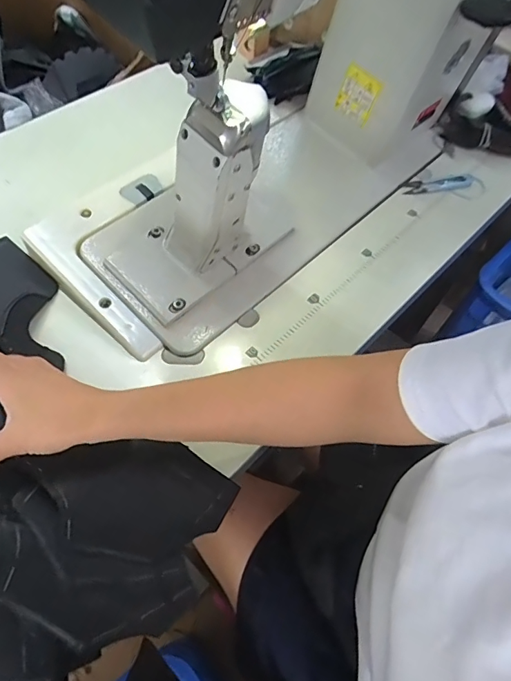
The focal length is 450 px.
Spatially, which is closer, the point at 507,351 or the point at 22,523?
the point at 507,351

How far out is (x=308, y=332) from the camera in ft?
1.565

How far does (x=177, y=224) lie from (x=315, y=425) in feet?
0.811

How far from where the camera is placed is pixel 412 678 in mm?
256

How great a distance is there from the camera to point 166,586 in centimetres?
34.7

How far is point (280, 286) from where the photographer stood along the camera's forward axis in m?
0.504

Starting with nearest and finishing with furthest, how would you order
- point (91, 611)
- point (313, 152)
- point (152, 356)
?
point (91, 611), point (152, 356), point (313, 152)

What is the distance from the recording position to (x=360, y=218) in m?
0.571

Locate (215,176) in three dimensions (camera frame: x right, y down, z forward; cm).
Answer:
(-3.3, -13.8, 38.2)

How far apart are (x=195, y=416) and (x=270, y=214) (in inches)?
12.49

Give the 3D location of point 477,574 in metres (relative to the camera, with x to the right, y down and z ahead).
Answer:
(0.123, 0.130, 0.252)

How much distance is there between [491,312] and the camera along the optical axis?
29.70 inches

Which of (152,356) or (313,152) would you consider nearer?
(152,356)

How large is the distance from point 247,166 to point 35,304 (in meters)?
0.252

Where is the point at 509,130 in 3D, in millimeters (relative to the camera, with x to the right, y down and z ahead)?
(362, -299, 648)

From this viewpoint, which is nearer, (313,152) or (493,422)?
(493,422)

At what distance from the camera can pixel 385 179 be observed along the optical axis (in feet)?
2.039

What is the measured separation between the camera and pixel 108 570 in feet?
1.109

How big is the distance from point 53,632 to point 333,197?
52.4cm

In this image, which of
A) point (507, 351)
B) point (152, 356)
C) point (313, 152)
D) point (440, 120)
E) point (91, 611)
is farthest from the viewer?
point (440, 120)

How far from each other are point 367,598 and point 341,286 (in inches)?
12.22

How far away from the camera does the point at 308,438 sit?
0.352 metres

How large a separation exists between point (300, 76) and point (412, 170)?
7.94 inches
